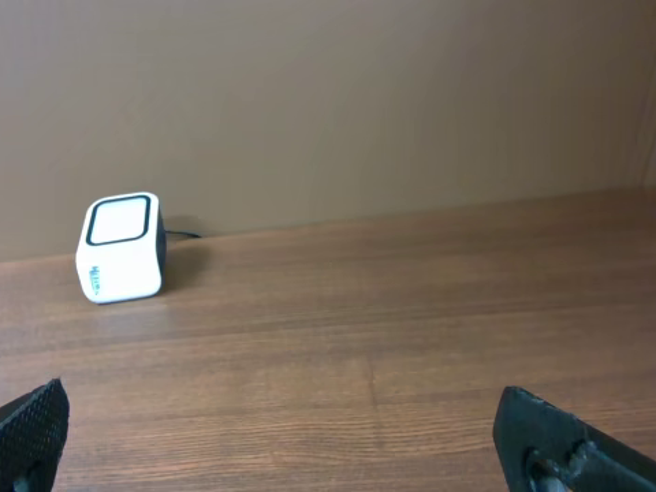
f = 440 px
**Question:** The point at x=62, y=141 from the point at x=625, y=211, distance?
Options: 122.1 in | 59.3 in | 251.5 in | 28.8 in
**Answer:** 28.8 in

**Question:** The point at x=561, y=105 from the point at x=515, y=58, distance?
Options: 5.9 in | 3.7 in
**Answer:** 3.7 in

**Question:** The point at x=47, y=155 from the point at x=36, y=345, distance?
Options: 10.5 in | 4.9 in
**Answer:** 10.5 in

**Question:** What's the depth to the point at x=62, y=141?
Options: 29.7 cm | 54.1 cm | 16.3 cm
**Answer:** 54.1 cm

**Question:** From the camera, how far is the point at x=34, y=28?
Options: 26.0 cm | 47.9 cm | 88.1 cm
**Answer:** 47.9 cm

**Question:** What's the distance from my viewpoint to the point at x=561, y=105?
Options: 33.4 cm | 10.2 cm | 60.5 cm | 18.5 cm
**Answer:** 60.5 cm

